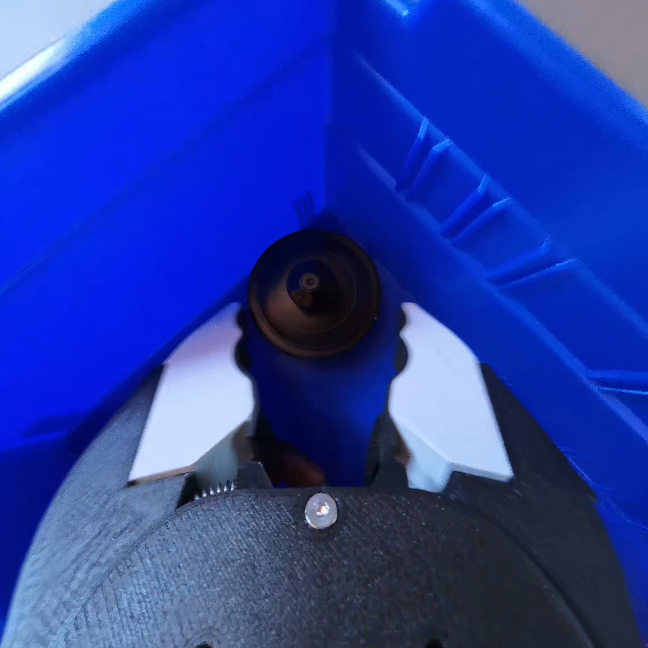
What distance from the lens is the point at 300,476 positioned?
0.124 m

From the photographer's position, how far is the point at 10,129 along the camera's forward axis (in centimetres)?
4.9

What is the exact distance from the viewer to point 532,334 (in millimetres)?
98

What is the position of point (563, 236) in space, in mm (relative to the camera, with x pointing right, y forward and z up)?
(60, 68, 22)

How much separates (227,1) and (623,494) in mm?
221

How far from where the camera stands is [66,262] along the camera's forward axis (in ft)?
0.240

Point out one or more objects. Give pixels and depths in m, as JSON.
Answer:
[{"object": "blue bin", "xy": [158, 175], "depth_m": 0.073}, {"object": "black spout lid", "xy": [314, 294], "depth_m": 0.115}]

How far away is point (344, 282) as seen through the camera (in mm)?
123

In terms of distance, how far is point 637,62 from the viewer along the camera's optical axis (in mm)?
165

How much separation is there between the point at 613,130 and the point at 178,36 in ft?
0.283

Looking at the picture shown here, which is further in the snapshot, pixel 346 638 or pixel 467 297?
pixel 467 297

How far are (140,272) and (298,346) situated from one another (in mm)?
65

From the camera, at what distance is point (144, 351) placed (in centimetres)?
13.2

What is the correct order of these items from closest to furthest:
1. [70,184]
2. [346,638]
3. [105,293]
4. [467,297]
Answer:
[346,638], [70,184], [105,293], [467,297]

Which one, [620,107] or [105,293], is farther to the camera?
[105,293]

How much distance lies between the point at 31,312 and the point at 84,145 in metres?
0.050

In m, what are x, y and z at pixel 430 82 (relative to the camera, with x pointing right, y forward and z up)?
(0.026, 0.066, 0.059)

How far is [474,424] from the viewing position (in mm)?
69
